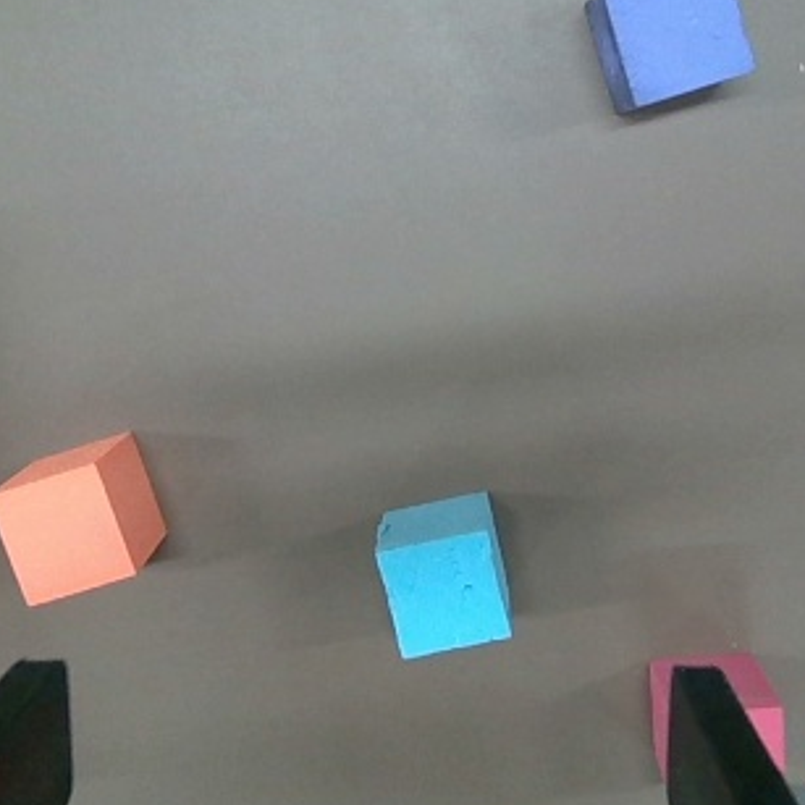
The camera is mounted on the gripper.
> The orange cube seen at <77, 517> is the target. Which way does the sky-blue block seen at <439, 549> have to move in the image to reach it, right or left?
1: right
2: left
2
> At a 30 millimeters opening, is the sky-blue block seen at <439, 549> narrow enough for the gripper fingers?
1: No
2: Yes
1
